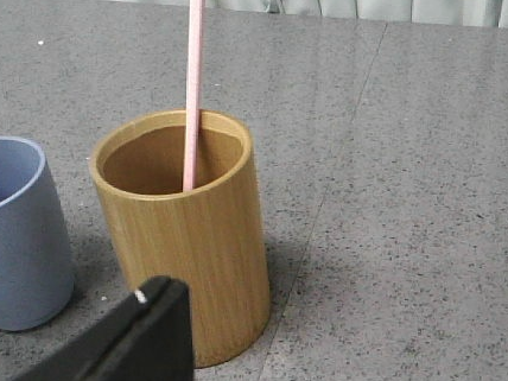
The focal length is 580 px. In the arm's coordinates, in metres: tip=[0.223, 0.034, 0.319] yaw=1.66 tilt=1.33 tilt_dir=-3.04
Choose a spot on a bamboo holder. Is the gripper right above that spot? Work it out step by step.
Bamboo holder: at (197, 237)
Going straight down, the gripper lands: below the image
Offset right in the image ≈ -0.081 m
Offset up in the image ≈ 0.139 m
Image right, in the arm's axes = (cos(yaw), sin(yaw)) = (cos(1.66), sin(1.66)) = (-0.089, 0.996)
Image up, in the arm's axes = (-sin(yaw), cos(yaw)) = (-0.996, -0.089)
Move = offset right * image right + offset up * image up = -0.081 * (-0.089, 0.996) + 0.139 * (-0.996, -0.089) = (-0.131, -0.093) m
Goal = tip + move = (0.223, 0.034) + (-0.131, -0.093) = (0.092, -0.059) m
Distance to move = sqrt((-0.131)^2 + (-0.093)^2) = 0.161 m
Lined up (within 0.02 m)? 0.161 >= 0.02, so no
